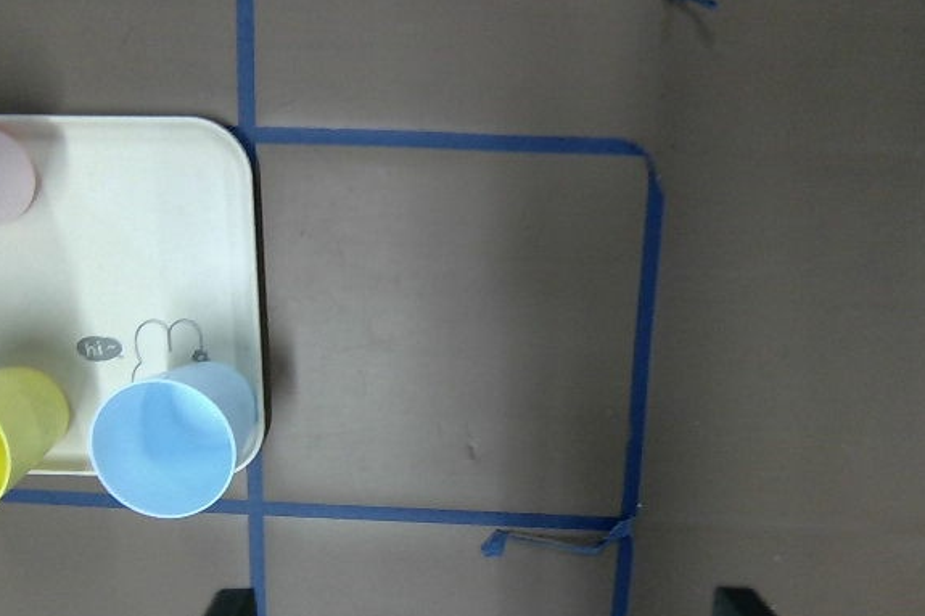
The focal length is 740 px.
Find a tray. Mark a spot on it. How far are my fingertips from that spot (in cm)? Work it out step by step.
Where the fingertips would meet: at (491, 601), depth ≈ 16.0 cm
Tray: at (134, 234), depth ≈ 44.0 cm
Ahead = object depth − fingertip depth = 44.0 − 16.0 = 28.0 cm
Right of the fingertips ≈ -19.1 cm
Down from the fingertips ≈ -11.6 cm
Distance = √(ahead² + right² + down²) = √(28.0² + (-19.1)² + (-11.6)²) = 35.8 cm
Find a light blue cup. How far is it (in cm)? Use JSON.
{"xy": [169, 435], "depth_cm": 42.7}
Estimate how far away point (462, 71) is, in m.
0.42
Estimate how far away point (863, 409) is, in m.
0.46
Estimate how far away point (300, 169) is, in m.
0.43
